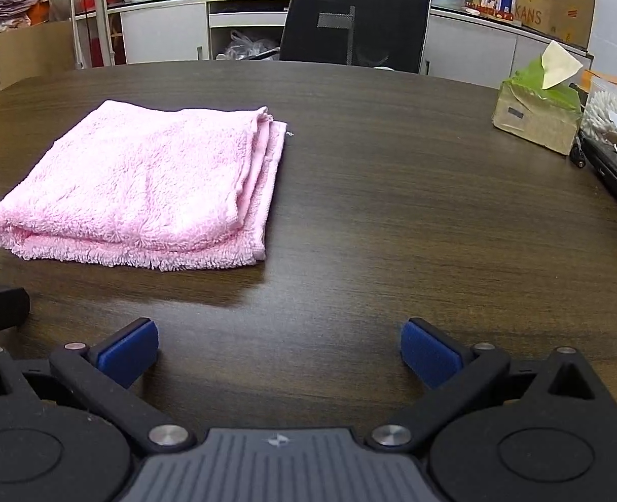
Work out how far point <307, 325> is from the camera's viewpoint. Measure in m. Somewhere near 0.166 m.
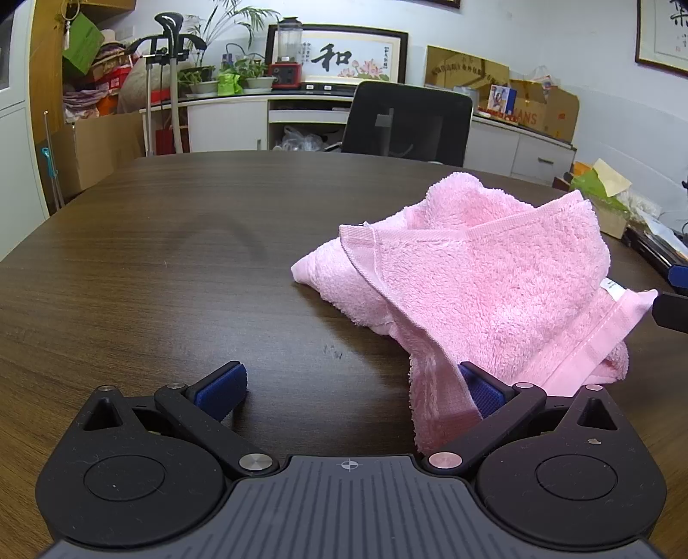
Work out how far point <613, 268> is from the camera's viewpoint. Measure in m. Somewhere near 0.309 m.
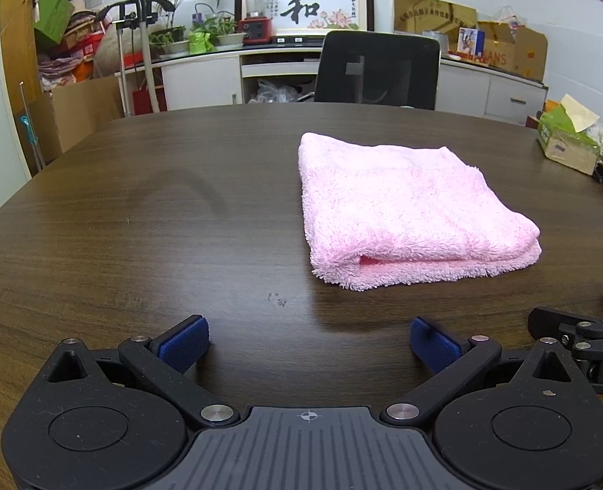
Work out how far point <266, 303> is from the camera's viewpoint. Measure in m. Somewhere near 0.174 m.
